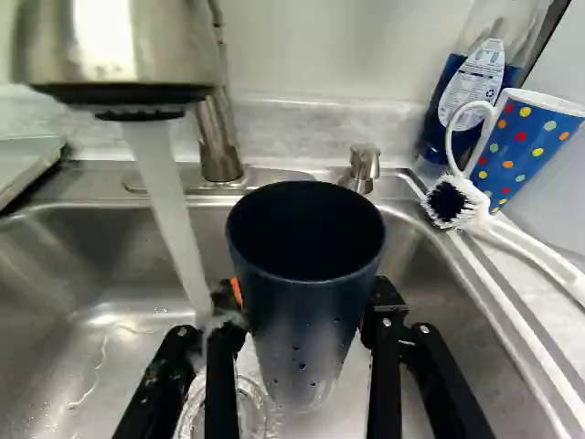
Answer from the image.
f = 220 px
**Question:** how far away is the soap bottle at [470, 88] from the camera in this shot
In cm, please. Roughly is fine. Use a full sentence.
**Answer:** The soap bottle at [470, 88] lies at roughly 28 centimetres from the camera.

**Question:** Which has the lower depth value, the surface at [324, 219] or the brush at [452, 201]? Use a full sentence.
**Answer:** Comparing the surface at [324, 219] and the brush at [452, 201], the smaller distance from the camera belongs to the surface at [324, 219].

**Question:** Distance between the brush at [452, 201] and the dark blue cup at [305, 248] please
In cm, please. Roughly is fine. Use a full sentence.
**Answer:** In the real scene, the brush at [452, 201] and the dark blue cup at [305, 248] are separated by 21 centimetres, point to point.

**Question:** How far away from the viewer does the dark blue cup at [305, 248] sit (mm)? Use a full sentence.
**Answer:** Along the camera's viewing axis, the dark blue cup at [305, 248] is 153 millimetres out.

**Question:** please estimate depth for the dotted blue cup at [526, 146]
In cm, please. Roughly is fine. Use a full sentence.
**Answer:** The range from the camera to the dotted blue cup at [526, 146] is 23 centimetres.

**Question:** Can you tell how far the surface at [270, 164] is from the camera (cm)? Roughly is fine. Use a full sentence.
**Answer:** Seen from the camera, the surface at [270, 164] lies at a depth of 36 centimetres.

